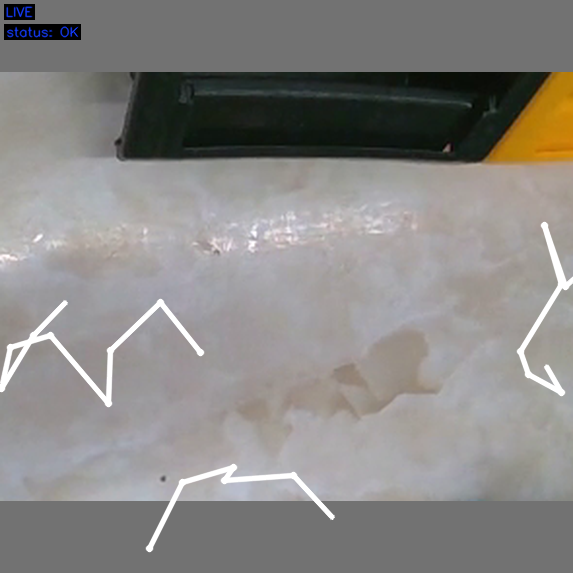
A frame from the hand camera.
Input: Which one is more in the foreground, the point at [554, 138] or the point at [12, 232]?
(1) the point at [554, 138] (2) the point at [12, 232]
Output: (2)
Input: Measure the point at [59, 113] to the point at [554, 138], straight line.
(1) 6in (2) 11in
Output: (1)
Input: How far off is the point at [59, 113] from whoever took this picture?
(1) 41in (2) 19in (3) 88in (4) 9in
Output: (4)
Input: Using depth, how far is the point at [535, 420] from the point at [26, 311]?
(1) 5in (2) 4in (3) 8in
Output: (3)
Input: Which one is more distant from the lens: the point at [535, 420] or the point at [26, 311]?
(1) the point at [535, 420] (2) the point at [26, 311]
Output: (1)
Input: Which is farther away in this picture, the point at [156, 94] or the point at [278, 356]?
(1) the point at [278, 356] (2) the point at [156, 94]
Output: (1)
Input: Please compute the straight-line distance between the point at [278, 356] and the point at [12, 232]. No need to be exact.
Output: 4in
